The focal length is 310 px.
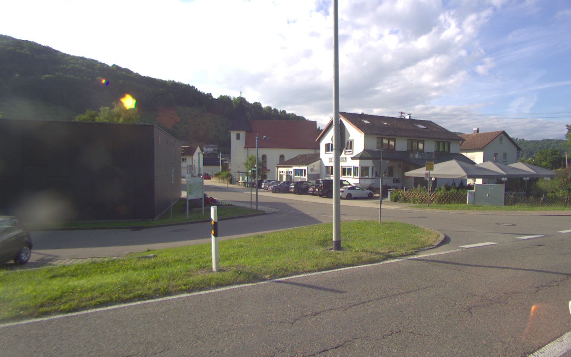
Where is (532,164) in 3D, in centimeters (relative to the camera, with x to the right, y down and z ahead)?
(2730, -152, 3345)

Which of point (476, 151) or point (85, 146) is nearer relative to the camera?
point (85, 146)

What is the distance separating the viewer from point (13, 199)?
17424 mm

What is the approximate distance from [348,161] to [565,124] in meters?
48.5

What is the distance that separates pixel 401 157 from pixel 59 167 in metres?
31.9

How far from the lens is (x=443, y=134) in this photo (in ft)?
131

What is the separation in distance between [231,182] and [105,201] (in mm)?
38921

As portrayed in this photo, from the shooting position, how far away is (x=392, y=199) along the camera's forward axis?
28090 millimetres

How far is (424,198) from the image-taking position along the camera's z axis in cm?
2558

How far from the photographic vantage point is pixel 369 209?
62.4ft

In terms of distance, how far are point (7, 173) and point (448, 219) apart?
2347 cm

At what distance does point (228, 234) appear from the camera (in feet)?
41.4

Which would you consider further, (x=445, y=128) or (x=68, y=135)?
(x=445, y=128)

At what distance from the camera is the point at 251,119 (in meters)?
71.2

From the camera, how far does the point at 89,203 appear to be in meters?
18.3

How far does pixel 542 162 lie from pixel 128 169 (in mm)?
44217

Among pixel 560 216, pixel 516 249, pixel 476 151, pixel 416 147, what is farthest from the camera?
pixel 476 151

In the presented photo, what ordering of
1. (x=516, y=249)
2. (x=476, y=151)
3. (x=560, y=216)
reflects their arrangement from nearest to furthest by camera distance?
1. (x=516, y=249)
2. (x=560, y=216)
3. (x=476, y=151)

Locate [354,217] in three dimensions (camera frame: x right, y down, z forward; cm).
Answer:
(342, 184, 1497)

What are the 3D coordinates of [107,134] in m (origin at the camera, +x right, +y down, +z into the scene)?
(-10.62, -2.49, 18.31)

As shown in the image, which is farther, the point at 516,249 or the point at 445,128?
the point at 445,128

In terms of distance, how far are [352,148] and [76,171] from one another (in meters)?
28.0

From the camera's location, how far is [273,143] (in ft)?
221
